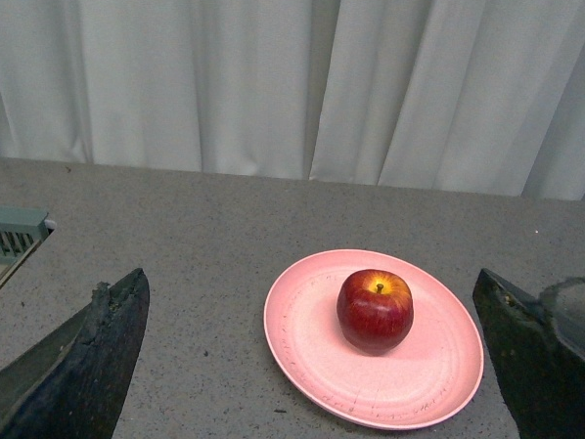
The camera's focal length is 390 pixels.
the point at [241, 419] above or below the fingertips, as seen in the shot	below
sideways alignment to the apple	right by 90 millimetres
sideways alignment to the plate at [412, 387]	right by 127 millimetres
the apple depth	376 millimetres
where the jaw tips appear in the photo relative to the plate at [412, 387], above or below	above
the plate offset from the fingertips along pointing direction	162 millimetres
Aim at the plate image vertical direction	down
